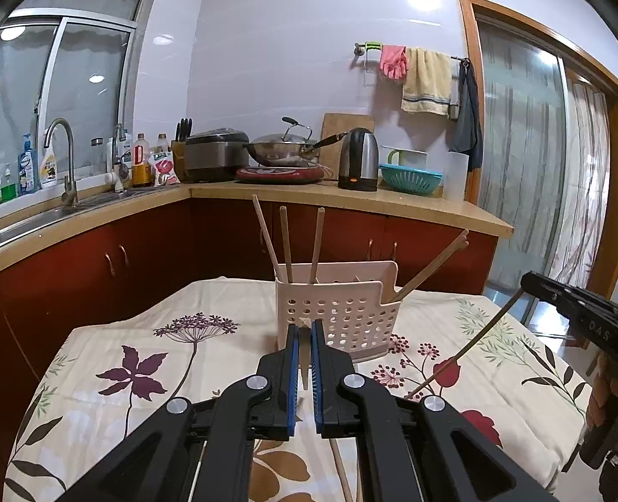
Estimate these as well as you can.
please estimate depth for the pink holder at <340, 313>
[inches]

It's 13.2 inches away.

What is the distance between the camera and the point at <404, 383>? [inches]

Looks like 13.0 inches.

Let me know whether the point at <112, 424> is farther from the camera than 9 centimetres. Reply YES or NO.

YES

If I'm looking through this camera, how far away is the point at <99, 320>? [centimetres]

About 54.6 centimetres from the camera.

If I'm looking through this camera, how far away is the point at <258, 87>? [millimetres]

Somewhere near 1237 millimetres.

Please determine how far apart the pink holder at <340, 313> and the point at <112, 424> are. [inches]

About 13.9 inches apart.

